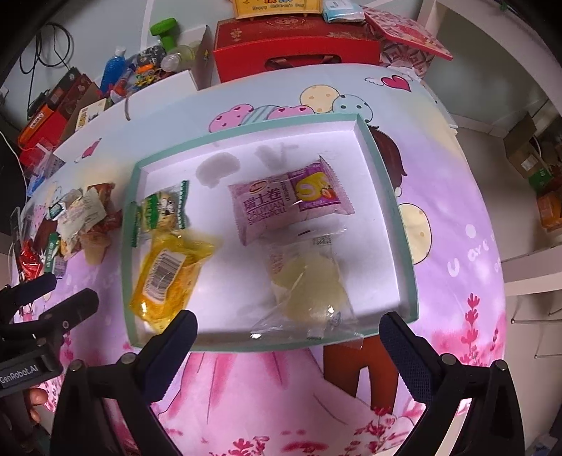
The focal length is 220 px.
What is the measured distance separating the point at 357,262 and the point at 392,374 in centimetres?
12.3

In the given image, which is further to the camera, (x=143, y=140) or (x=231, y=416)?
(x=143, y=140)

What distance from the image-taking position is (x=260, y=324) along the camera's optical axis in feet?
0.622

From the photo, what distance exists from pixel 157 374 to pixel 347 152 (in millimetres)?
257

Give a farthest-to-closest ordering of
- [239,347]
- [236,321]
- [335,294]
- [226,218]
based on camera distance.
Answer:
[226,218] > [236,321] > [239,347] > [335,294]

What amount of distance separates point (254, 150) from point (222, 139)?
41mm

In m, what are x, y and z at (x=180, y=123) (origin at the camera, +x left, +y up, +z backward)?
(0.153, 0.163, -0.286)

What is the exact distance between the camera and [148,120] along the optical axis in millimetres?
301

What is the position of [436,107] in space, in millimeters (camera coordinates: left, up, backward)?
(-250, 206, -253)

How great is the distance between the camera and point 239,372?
0.177 meters

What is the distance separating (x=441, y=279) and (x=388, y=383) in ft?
0.401

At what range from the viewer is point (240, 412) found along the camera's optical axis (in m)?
0.161

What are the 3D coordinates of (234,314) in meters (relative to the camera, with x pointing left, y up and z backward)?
(0.045, -0.082, -0.195)

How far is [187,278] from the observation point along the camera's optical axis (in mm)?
186

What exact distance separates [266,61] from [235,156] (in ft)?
0.799

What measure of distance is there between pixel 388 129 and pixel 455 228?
0.150 meters

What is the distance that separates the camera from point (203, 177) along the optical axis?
24.3 centimetres

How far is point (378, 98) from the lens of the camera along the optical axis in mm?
261

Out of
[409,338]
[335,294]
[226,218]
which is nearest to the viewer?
[409,338]

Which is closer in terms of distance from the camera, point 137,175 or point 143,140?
point 137,175

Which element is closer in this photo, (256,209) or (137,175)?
(256,209)

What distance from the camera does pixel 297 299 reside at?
0.155m

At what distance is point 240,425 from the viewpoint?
0.156m
